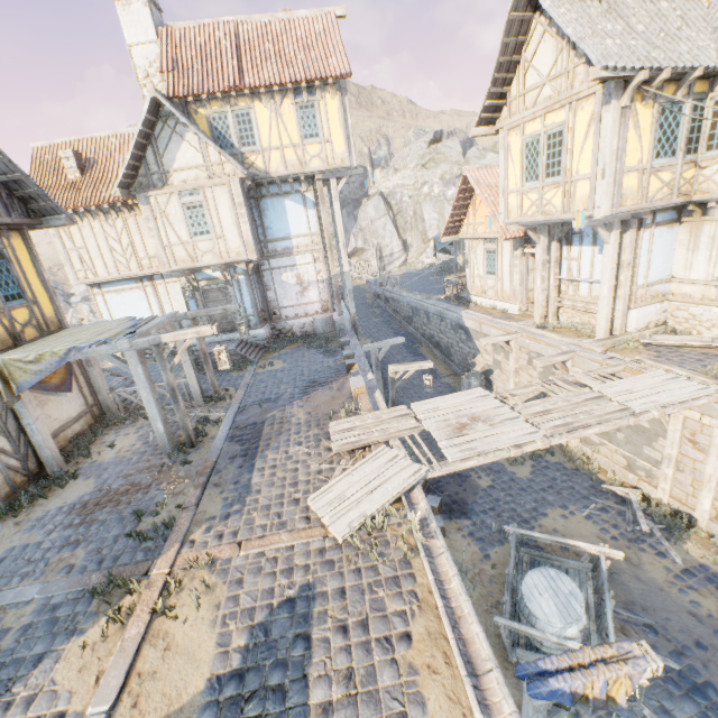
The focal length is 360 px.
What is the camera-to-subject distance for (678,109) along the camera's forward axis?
356 inches

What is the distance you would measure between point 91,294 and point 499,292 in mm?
19221

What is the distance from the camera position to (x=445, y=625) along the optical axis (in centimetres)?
429

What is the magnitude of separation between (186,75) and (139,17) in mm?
3376

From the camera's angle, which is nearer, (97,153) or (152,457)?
(152,457)

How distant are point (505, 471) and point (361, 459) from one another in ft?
20.2

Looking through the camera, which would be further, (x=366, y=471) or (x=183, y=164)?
(x=183, y=164)

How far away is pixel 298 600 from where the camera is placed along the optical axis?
492 cm

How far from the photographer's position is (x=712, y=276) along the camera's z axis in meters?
10.4

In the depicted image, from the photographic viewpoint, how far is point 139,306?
1714 cm

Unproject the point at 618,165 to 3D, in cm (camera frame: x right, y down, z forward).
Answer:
(649, -484, 898)

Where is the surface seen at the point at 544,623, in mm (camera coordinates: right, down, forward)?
(2933, 4174, 5672)

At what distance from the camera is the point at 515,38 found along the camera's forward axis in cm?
1009

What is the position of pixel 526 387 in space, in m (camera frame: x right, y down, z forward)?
(4.34, 0.74, 9.29)

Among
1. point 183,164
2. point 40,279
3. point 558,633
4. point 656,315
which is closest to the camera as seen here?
point 558,633

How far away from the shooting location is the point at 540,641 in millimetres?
5965

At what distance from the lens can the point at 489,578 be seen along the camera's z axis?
8.25 metres

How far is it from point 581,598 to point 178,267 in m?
16.2

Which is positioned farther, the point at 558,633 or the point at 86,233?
the point at 86,233

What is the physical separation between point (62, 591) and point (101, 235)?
48.6 ft

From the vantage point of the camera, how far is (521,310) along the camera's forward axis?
16.0 metres

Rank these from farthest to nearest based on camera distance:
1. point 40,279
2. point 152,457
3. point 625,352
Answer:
point 625,352
point 40,279
point 152,457

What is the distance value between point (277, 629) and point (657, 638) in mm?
7171
